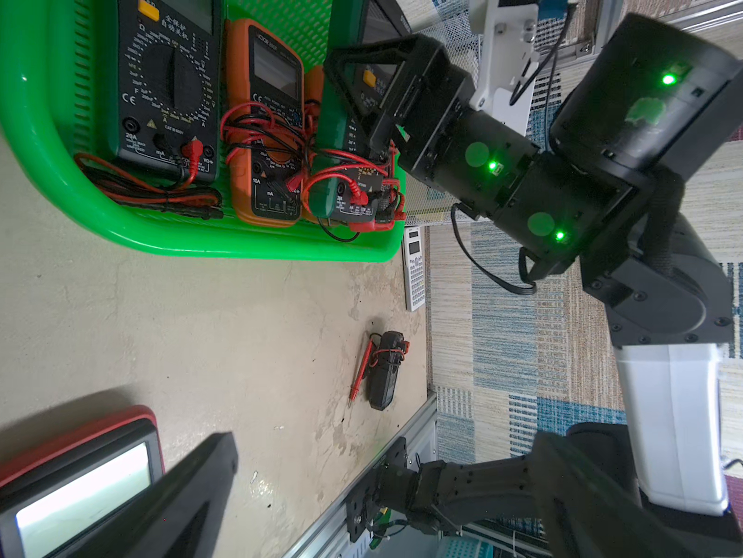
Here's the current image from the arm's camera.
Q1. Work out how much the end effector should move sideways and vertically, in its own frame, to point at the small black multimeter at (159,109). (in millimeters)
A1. Left by 163 millimeters, up by 84 millimeters

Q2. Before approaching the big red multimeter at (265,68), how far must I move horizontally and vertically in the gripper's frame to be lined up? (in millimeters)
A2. Left by 111 millimeters, up by 114 millimeters

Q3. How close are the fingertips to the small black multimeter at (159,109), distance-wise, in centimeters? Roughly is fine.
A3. 26 centimeters

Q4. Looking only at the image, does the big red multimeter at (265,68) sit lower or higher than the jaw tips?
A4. Higher

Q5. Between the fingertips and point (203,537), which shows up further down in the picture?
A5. Point (203,537)

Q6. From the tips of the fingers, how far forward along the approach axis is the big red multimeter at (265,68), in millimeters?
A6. 277 millimeters

